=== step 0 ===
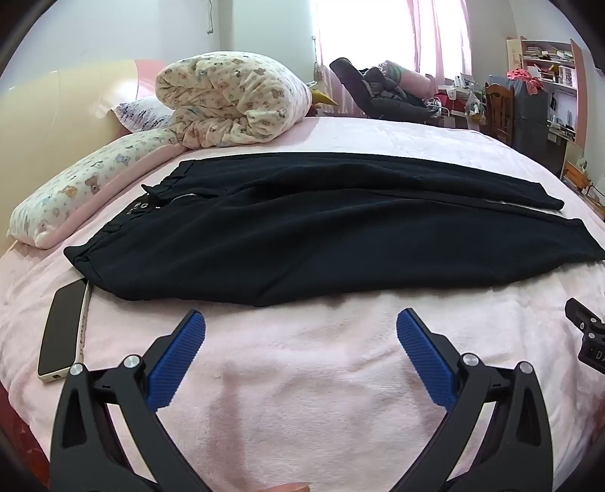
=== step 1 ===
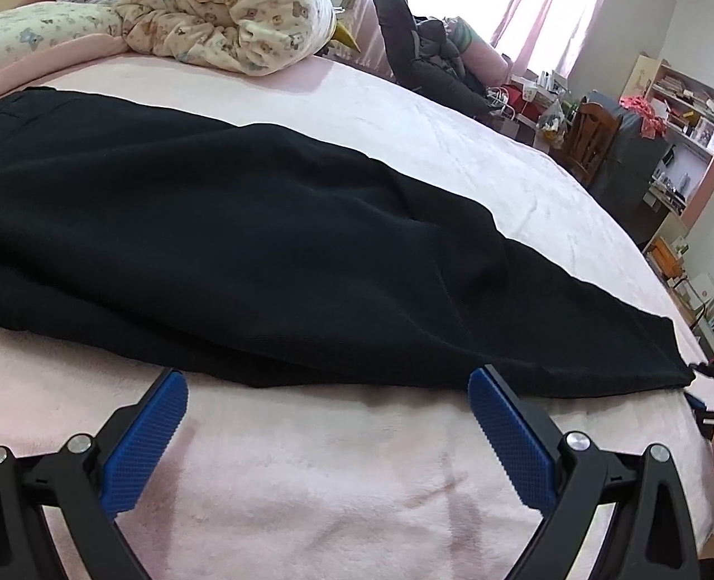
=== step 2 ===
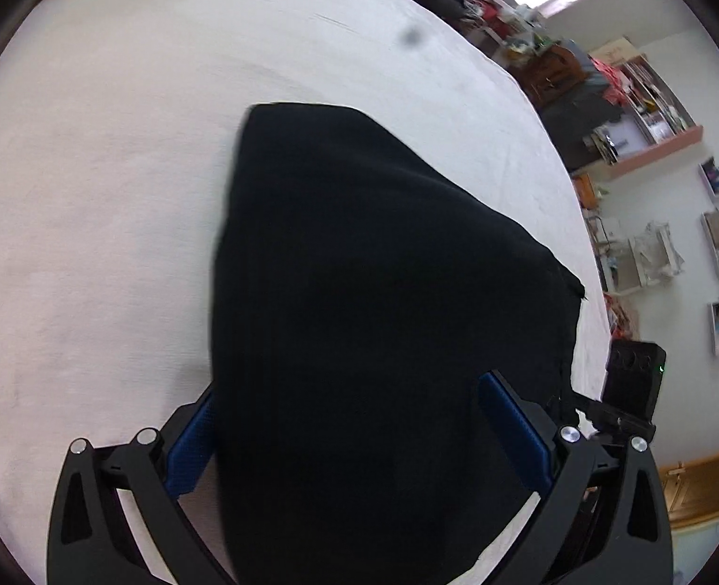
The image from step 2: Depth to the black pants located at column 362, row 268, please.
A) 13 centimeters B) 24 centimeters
A
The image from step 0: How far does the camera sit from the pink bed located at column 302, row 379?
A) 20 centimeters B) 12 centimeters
B
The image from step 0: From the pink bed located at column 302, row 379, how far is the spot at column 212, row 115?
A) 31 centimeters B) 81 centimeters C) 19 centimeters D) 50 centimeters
B
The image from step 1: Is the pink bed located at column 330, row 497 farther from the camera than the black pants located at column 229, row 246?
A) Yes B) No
B
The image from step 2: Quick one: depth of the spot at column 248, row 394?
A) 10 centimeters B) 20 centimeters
A
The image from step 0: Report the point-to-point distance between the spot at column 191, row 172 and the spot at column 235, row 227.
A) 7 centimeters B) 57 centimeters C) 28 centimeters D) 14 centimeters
C
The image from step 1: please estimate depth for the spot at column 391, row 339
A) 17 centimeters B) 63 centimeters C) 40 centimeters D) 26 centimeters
A
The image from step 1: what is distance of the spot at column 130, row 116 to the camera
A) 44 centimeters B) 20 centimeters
B
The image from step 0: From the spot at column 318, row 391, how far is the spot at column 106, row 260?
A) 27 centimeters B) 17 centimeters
A
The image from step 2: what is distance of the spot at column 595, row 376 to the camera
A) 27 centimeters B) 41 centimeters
B
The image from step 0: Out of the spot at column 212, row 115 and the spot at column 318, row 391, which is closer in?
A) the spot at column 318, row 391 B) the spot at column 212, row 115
A
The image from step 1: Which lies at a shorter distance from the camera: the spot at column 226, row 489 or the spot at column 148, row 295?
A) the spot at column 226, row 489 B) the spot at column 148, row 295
A
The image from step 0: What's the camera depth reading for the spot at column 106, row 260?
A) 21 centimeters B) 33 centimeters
A
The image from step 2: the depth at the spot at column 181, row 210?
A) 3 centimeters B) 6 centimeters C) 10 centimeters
C
